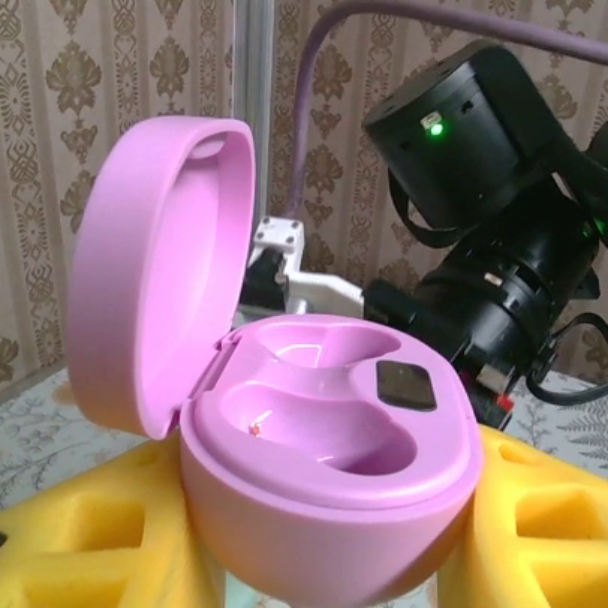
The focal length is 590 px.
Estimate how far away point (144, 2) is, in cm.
64.9
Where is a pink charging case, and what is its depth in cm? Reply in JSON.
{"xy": [327, 427], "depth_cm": 8.3}
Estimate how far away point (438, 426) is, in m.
0.080
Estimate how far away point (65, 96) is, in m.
0.594
